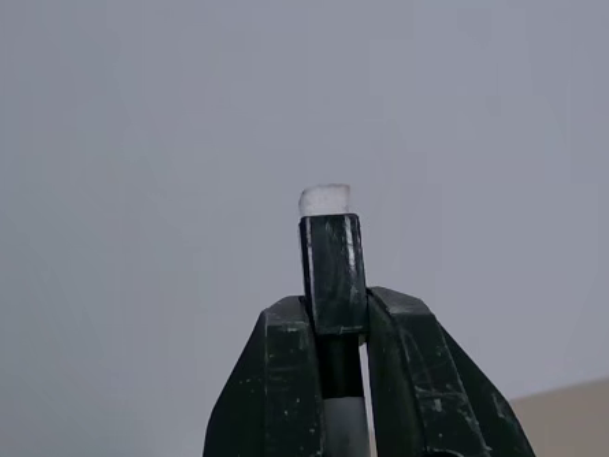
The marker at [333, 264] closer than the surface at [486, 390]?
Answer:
No.
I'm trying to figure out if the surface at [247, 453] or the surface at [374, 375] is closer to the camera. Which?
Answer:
The surface at [247, 453].
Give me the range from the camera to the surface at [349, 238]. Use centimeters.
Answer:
10.0 centimeters.
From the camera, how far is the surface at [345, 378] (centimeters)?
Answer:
9.1 centimeters.
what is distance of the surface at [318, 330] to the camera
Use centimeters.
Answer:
9.3 centimeters.
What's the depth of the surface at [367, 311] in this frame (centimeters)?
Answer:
9.4 centimeters.
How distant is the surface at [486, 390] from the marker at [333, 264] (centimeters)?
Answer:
3.7 centimeters.
